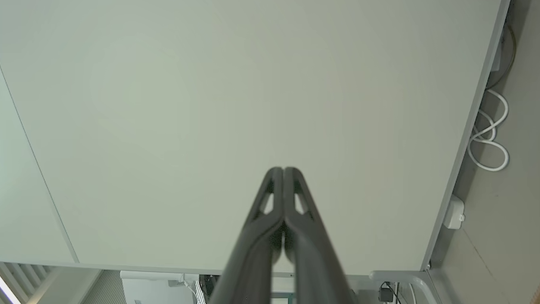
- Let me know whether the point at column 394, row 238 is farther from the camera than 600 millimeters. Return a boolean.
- True
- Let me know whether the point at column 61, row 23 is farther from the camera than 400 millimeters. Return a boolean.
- True
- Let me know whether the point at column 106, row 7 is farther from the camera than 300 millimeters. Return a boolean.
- True
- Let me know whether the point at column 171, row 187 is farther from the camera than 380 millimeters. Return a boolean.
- True
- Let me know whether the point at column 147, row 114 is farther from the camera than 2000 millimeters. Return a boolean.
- False
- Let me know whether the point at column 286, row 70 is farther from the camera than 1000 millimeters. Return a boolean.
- False
